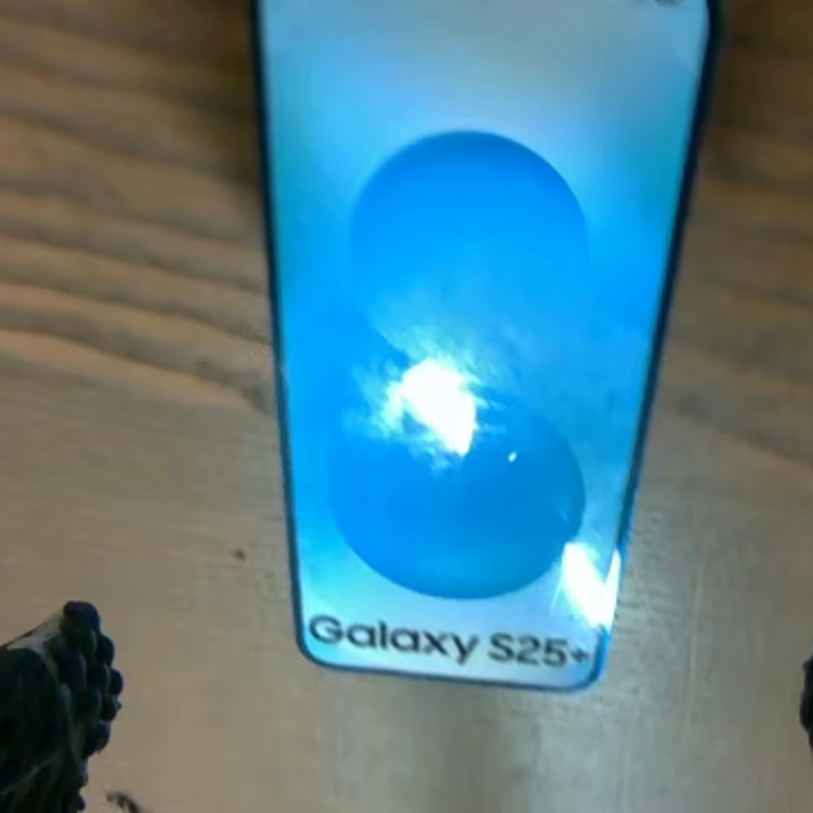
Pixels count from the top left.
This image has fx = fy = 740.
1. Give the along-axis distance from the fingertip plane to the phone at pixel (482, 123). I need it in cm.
6.0 centimetres
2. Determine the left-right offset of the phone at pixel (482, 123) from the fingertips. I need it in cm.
0.4 centimetres to the right
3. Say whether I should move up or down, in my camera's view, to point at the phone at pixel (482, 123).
Up
